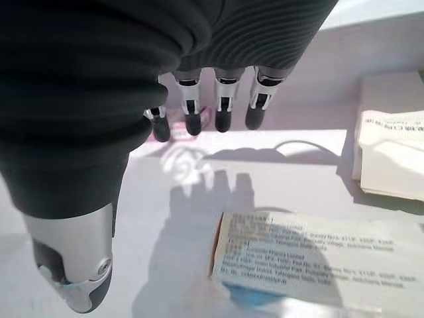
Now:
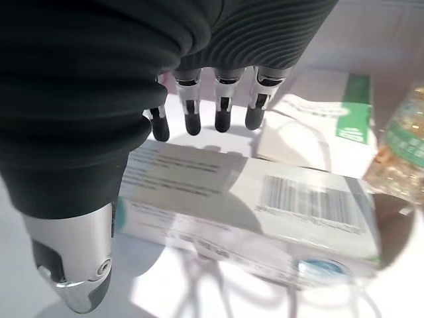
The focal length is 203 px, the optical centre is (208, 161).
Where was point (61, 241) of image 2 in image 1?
on the gripper
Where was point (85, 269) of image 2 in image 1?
on the gripper
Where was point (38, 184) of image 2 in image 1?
on the gripper
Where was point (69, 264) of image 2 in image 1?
on the gripper
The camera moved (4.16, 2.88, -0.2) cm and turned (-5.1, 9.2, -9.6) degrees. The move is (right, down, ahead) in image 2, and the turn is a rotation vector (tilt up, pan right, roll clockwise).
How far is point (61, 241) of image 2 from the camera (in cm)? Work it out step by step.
Match in image 1: it moves with the camera, so can't triangulate
Depth by eye ≈ 5.5 cm
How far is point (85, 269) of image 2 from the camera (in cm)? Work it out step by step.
Match in image 1: it moves with the camera, so can't triangulate
Depth by eye ≈ 6.3 cm
